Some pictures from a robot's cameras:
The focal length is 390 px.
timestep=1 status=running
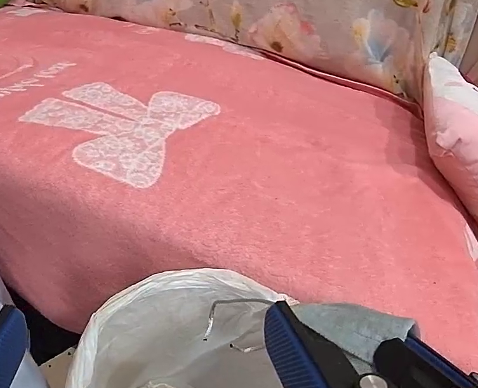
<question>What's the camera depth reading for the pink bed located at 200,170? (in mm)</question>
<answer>468</answer>
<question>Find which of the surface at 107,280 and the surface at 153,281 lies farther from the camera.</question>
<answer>surface at 107,280</answer>
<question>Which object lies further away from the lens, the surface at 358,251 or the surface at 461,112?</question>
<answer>surface at 461,112</answer>
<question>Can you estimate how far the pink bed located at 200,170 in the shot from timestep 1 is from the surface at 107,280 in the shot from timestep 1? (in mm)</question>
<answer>170</answer>
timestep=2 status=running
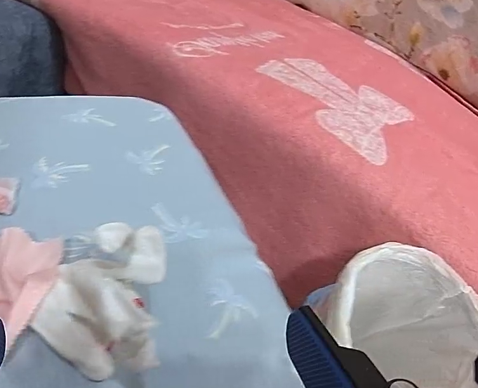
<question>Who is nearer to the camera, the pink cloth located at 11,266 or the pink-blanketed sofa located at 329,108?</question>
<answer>pink cloth</answer>
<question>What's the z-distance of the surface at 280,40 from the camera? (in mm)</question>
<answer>676</answer>
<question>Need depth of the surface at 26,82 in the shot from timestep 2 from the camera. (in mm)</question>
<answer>634</answer>
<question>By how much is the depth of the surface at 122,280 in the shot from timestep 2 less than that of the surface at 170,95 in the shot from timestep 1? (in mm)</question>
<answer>394</answer>
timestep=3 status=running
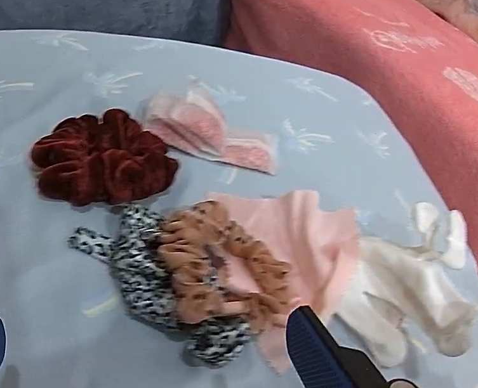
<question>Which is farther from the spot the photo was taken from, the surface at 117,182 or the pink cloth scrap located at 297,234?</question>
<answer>pink cloth scrap located at 297,234</answer>
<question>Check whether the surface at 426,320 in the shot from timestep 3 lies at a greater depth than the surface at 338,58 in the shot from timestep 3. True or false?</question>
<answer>False.</answer>
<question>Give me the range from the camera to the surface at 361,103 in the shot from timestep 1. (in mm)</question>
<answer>827</answer>
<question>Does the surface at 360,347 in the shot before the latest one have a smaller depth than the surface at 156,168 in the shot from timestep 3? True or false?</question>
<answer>False.</answer>
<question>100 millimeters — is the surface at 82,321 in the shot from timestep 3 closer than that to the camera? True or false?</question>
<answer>False.</answer>
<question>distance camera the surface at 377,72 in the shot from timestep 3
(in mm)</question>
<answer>484</answer>
